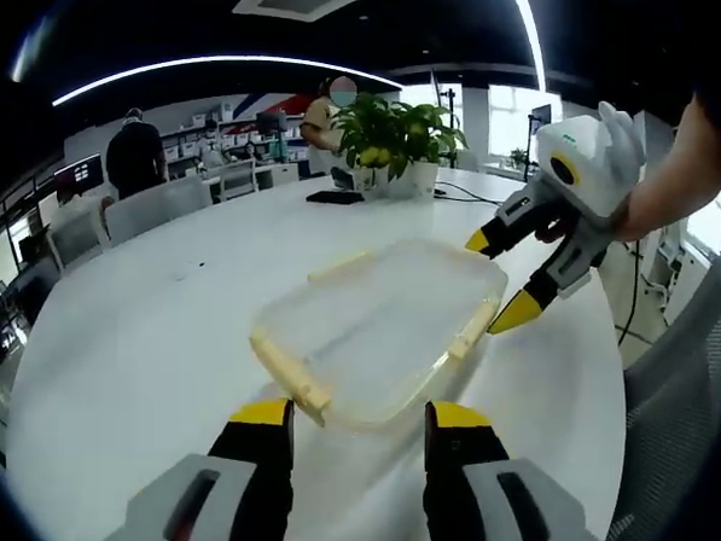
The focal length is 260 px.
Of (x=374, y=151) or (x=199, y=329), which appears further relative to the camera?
(x=374, y=151)

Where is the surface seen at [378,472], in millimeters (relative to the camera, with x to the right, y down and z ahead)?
(11, 118, 115)

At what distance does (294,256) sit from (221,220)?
40.4 cm

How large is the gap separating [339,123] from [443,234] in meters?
0.479

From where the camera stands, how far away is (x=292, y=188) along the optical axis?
0.973 metres

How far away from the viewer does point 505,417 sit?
0.138 metres

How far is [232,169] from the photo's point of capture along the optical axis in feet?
8.313

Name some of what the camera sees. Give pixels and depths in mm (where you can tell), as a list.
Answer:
- clear plastic container (383, 331)
- potted plant (395, 131): 605 mm
- white table (135, 349)
- latch (471, 331): 139 mm

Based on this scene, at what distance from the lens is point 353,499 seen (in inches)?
3.92

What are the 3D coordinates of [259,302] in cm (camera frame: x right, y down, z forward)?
(-11.6, 3.6, 27.6)

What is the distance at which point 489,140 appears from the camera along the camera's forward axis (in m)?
4.480

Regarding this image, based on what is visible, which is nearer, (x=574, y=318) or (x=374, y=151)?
(x=574, y=318)

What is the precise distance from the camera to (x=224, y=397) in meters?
0.160

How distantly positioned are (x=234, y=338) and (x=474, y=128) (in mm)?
6023

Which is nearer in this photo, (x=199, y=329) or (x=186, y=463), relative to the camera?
(x=186, y=463)

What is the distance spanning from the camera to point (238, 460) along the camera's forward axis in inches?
2.03

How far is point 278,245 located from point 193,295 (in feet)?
0.565

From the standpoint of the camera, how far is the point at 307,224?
1.732 ft
